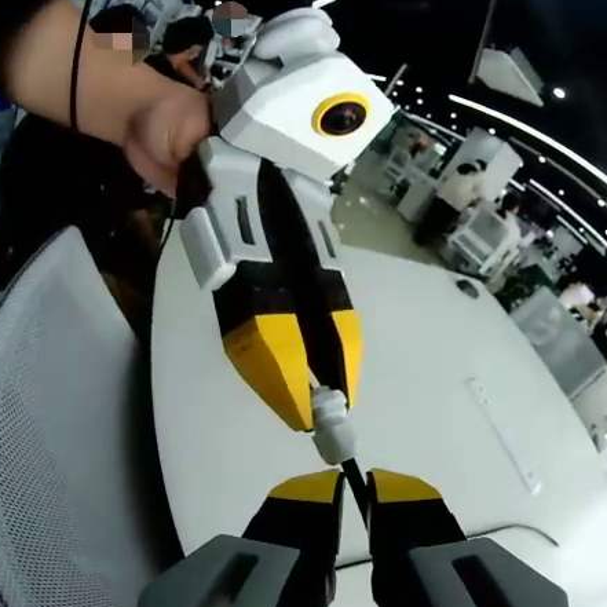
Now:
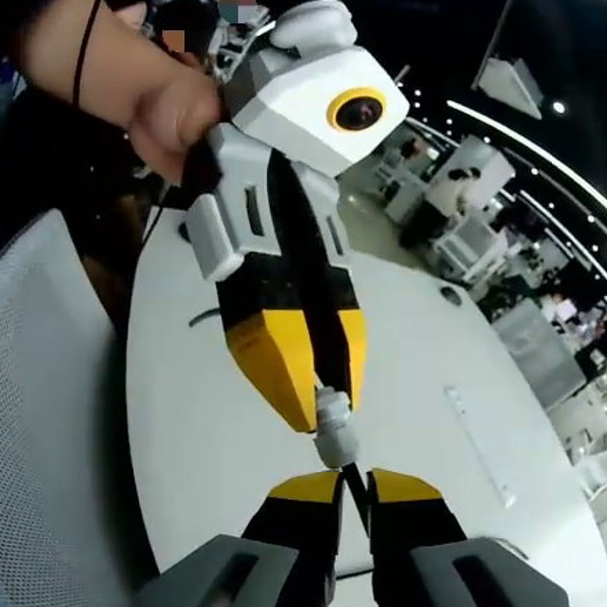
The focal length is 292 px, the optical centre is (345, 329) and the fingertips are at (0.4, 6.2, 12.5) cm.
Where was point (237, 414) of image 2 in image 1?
[253, 414]
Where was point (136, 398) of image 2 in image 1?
[162, 403]
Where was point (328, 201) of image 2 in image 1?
[319, 206]
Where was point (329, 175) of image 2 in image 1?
[320, 180]
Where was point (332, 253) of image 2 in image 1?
[324, 256]
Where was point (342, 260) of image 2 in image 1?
[334, 263]
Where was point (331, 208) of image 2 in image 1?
[322, 212]
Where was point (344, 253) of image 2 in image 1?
[337, 256]
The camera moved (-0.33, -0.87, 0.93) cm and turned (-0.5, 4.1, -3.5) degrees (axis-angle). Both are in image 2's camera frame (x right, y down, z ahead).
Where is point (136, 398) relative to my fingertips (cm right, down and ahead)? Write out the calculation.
Same point in image 1: (162, 403)
Lens distortion: too large to triangulate
Estimated depth ≈ 25.1 cm
Right of the camera ≈ -22.7 cm
Down from the camera ≈ 7.5 cm
From the fingertips = (right, down, depth) − fingertips = (-22.7, 7.5, 25.1) − (0.4, 6.2, 12.5) = (-23.1, 1.3, 12.6) cm
Between the fingers? no
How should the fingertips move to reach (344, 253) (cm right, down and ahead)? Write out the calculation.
Same point in image 1: (337, 256)
Lens distortion: too large to triangulate
Estimated depth ≈ 14.5 cm
Right of the camera = (x − centre x) × depth ÷ focal length = (344 − 345) × 14.5 ÷ 292 = 0.0 cm
Down from the camera = (y − centre y) × depth ÷ focal length = (253 − 329) × 14.5 ÷ 292 = -3.8 cm
From the fingertips = (right, down, depth) − fingertips = (0.0, -3.8, 14.5) − (0.4, 6.2, 12.5) = (-0.4, -10.0, 2.0) cm
Between the fingers? no
